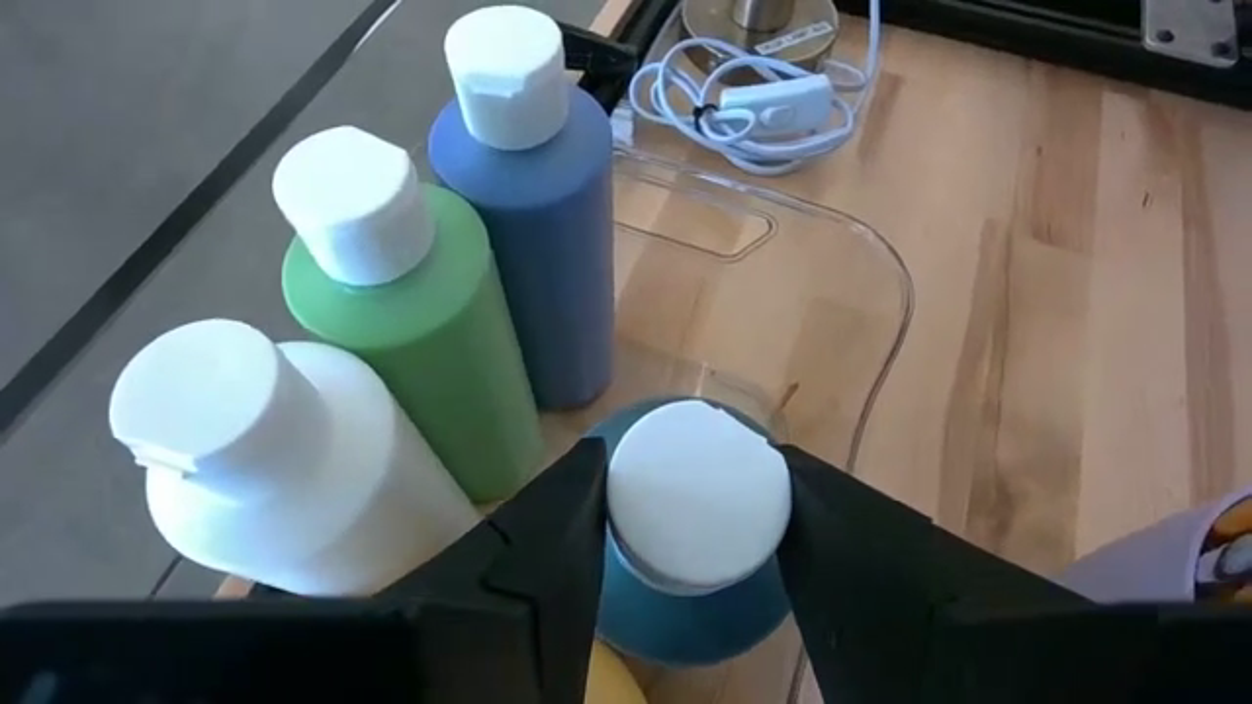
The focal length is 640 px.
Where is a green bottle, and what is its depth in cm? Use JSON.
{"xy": [394, 292], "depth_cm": 14.2}
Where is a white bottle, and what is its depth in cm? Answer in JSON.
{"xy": [306, 499], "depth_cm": 12.1}
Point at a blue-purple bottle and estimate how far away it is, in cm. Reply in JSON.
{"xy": [519, 133], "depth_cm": 15.4}
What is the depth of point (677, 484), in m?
0.09
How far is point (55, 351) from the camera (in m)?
1.25
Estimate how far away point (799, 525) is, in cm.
9.0
